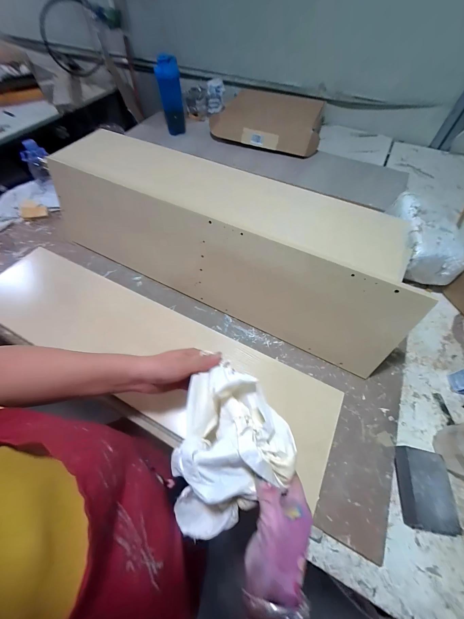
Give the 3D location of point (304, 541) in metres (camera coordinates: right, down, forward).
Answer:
(0.071, 0.229, 0.236)

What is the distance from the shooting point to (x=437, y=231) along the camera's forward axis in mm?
552

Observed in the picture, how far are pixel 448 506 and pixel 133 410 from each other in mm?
515

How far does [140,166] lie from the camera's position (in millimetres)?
629

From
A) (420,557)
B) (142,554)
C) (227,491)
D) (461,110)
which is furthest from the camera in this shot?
(461,110)

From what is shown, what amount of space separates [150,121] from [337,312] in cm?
127.5

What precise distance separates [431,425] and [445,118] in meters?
1.15

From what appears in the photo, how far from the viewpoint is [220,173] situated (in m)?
0.59

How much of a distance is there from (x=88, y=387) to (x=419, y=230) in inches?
29.06

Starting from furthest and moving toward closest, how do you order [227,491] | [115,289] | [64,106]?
[64,106] > [115,289] > [227,491]

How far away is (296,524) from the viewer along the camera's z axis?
0.24 m

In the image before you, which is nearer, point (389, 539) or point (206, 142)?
point (389, 539)

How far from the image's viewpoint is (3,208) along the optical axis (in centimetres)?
74.7

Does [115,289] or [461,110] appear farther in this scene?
[461,110]

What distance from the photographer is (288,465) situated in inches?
9.93

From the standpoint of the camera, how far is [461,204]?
80.7 centimetres

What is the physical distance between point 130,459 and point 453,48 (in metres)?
1.45

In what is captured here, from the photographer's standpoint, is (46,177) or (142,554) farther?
(46,177)

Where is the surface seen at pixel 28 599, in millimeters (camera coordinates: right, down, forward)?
(-117, 166, 137)

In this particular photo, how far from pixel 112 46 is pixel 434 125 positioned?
184.6 cm

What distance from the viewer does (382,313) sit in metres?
0.38

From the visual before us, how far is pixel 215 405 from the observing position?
1.077 feet

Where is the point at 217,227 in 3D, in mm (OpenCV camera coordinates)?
(-27, -148, 432)
